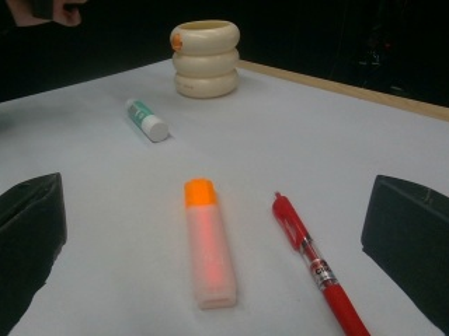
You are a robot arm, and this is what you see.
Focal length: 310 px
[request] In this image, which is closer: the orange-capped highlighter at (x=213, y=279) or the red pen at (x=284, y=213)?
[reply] orange-capped highlighter
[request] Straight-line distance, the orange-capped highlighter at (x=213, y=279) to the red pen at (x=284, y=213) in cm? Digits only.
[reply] 8.5
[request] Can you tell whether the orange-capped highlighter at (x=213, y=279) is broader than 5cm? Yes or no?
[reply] no
